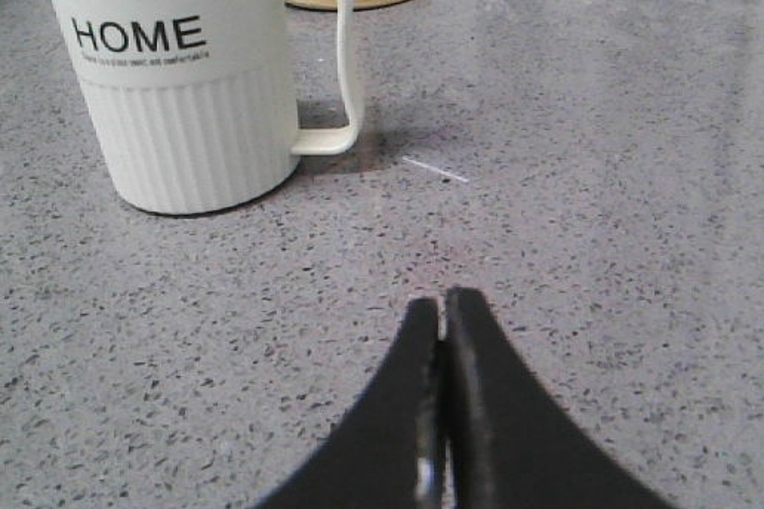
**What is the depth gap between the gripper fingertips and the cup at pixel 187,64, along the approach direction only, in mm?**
About 141 mm

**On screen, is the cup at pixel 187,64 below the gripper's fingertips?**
No

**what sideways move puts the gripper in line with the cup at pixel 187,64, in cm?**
8.5 cm left

